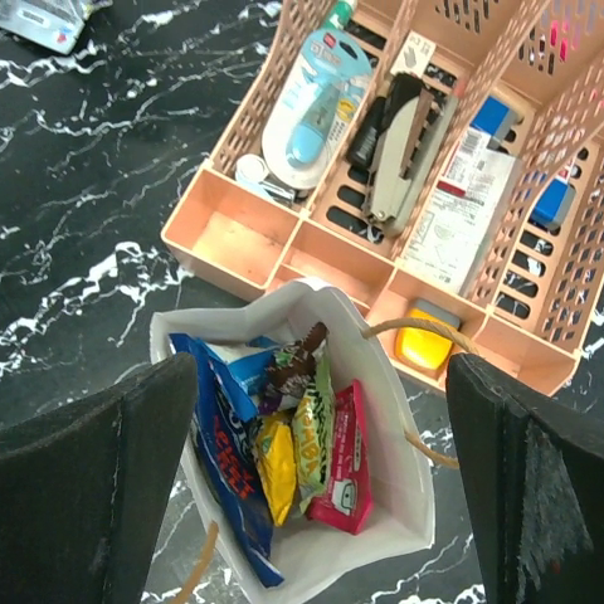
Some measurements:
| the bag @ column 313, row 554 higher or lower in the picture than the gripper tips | lower |
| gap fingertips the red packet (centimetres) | 19 |
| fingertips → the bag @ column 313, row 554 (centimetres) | 17 |
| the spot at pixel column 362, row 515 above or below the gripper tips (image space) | below |
